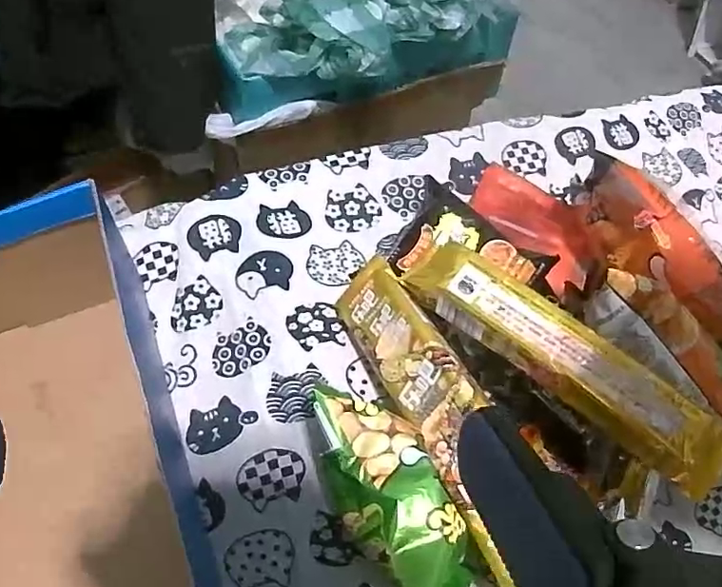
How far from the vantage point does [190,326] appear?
368 mm

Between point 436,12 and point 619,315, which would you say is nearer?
point 619,315

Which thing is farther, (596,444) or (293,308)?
(293,308)

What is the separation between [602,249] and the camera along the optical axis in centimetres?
36.0

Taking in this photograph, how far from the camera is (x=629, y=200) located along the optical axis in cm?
32.8

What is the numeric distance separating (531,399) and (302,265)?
17.2 centimetres

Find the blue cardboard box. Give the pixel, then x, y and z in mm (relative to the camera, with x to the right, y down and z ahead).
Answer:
(60, 493), at (-176, 127, 307)

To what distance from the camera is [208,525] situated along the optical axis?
1.008 ft

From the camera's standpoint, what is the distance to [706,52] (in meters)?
1.182

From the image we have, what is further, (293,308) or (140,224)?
(140,224)

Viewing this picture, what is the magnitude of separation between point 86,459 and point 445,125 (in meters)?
0.550

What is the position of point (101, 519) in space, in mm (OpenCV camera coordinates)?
(-146, 138, 302)

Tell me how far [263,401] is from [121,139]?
0.576 meters

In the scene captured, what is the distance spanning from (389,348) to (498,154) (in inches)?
8.16

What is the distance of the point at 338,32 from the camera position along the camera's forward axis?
18.82 inches

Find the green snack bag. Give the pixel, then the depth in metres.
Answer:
[394,509], 0.254 metres

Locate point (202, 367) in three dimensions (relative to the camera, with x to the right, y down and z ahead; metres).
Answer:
(-0.099, 0.048, 0.358)

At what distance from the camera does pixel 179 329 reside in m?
0.370

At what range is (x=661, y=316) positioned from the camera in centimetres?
30.8
